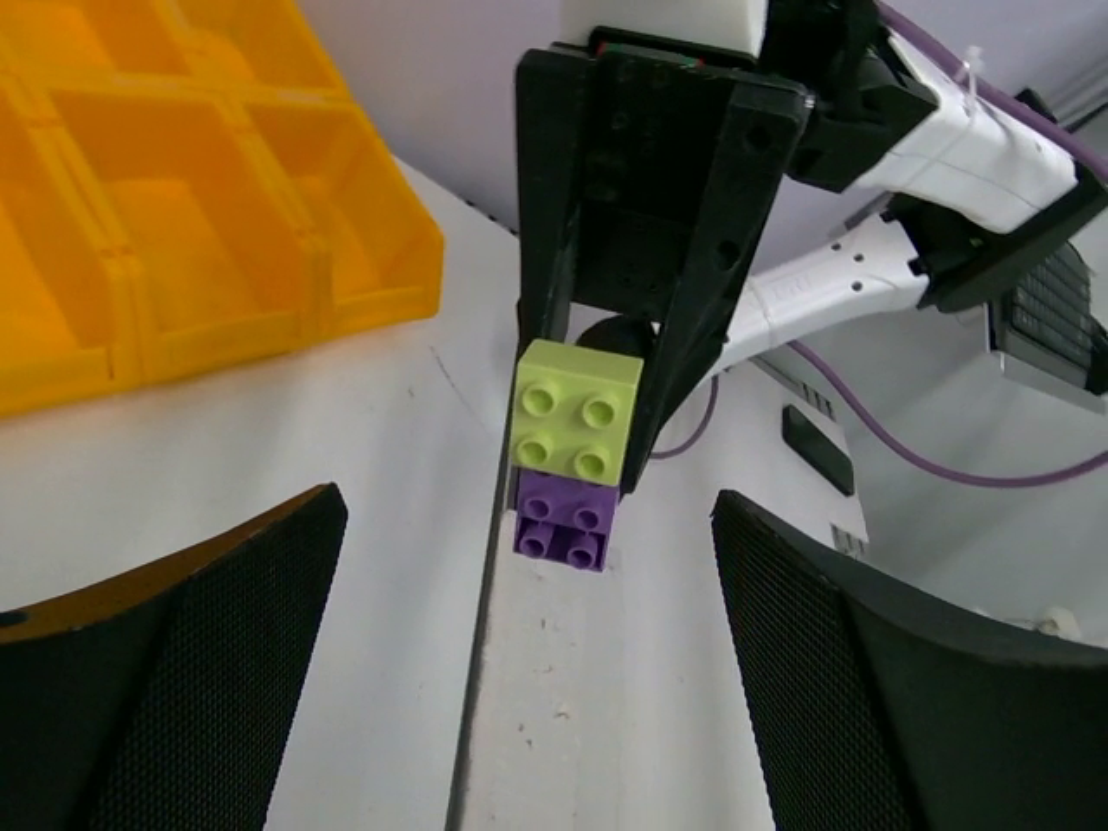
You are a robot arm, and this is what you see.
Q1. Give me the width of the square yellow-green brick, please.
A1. Approximately 0.030 meters.

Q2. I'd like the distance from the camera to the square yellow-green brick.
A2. Approximately 0.173 meters.

